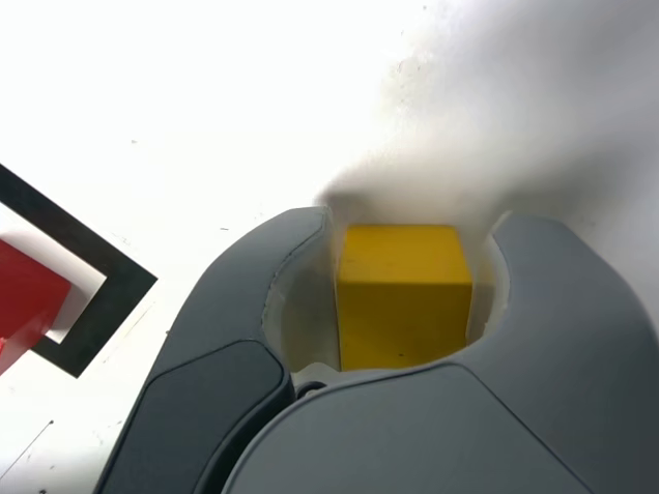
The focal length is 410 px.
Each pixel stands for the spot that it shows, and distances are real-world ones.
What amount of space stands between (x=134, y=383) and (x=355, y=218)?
15.9 centimetres

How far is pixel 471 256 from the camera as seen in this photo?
155mm

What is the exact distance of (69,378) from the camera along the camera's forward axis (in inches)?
8.84

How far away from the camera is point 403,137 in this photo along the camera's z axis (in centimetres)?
13.7

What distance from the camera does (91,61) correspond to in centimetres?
13.9

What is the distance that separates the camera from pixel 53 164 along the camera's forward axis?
0.526 ft

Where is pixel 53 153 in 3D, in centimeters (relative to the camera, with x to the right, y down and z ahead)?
(-10.9, -3.7, 15.8)

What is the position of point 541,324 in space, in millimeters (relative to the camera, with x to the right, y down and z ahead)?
(37, 13, 70)

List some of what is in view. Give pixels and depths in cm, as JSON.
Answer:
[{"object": "yellow cube", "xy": [403, 294], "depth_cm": 11.9}, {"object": "red cube", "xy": [25, 294], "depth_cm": 17.3}]

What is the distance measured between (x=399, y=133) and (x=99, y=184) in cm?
12.0

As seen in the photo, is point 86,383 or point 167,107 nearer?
point 167,107

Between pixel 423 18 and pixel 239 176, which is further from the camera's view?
pixel 239 176

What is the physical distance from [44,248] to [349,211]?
0.141 m

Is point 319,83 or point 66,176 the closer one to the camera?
point 319,83

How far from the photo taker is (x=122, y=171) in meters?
0.158

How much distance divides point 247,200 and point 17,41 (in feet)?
0.312

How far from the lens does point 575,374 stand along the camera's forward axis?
0.200 feet

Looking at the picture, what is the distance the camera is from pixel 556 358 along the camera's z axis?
2.50 inches
